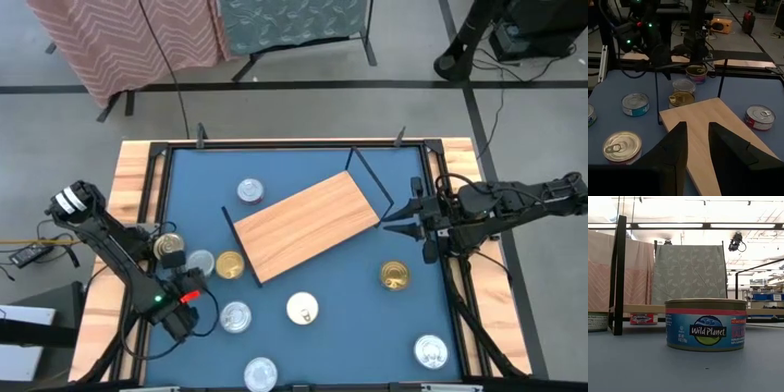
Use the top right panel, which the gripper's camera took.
the board seen at [698, 130] offset above or below gripper aim (wrist camera) = Down by 17.2 cm.
the board seen at [698, 130] forward distance from tips along the gripper's axis = 28.8 cm.
